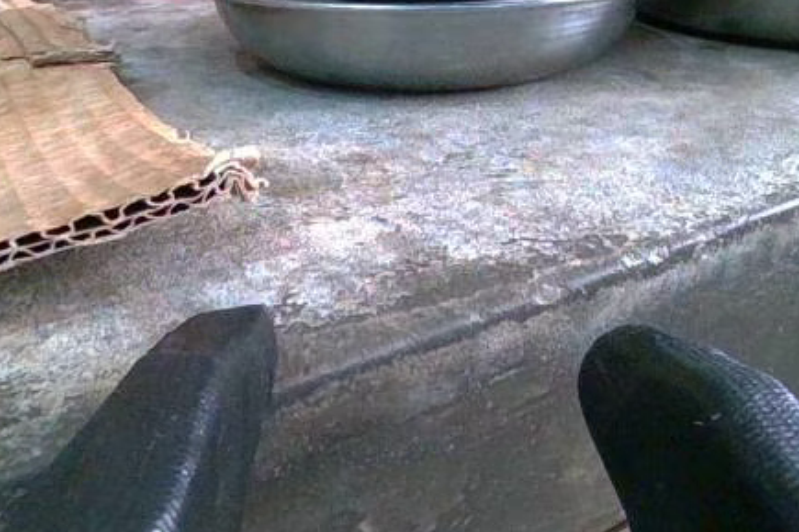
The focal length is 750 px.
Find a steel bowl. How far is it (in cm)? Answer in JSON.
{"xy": [416, 46], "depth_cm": 20.3}
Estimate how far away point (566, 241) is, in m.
0.14
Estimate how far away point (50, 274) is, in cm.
12.8
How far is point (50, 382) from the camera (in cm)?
10.3
